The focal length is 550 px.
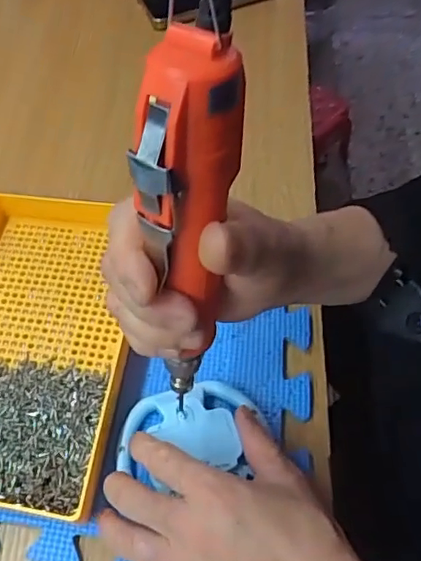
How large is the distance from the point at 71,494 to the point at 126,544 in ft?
0.195

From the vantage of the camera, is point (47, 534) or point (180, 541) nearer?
point (180, 541)

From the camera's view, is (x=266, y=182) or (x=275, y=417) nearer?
(x=275, y=417)

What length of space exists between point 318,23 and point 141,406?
5.507 ft

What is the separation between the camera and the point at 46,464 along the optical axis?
348 mm

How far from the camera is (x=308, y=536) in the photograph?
0.295 m

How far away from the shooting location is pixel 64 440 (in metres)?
0.352

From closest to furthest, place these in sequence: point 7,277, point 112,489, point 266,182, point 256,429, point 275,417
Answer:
1. point 112,489
2. point 256,429
3. point 275,417
4. point 7,277
5. point 266,182

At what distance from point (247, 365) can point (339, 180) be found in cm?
129.4

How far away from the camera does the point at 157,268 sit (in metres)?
0.237

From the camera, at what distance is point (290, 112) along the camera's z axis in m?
0.595

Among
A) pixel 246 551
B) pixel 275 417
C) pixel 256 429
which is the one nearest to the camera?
pixel 246 551

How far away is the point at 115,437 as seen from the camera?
37.8cm

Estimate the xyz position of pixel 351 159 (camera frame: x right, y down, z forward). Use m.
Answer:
(0.410, -0.358, 1.662)

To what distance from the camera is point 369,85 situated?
1919 mm

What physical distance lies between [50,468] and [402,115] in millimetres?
1773

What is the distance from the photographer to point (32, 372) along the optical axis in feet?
1.288

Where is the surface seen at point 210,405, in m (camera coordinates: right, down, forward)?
(-0.001, 0.088, 0.392)

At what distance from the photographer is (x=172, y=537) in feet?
0.987

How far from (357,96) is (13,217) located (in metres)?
1.645

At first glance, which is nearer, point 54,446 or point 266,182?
point 54,446

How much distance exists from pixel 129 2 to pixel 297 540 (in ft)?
2.460

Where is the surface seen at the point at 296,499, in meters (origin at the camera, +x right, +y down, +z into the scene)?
(0.046, 0.119, 0.309)
